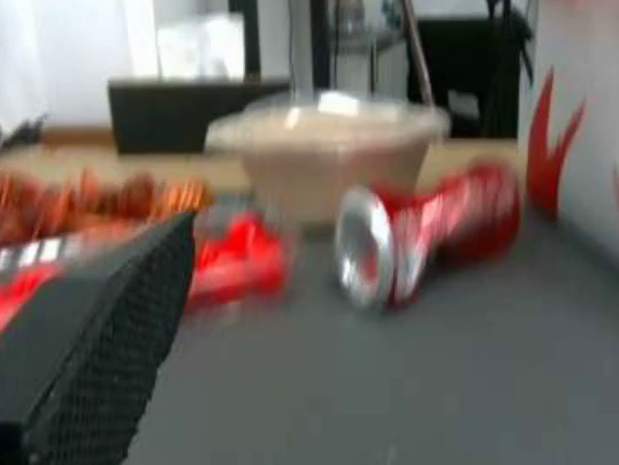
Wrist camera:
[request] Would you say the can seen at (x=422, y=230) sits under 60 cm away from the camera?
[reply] Yes.
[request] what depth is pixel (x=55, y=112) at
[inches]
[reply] 36 in.
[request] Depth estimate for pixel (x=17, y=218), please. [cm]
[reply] 46 cm.
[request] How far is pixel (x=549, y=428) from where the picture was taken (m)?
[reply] 0.24 m.
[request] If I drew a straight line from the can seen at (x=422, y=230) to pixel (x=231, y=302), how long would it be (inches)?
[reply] 5 in.
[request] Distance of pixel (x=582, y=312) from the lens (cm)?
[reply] 33 cm.
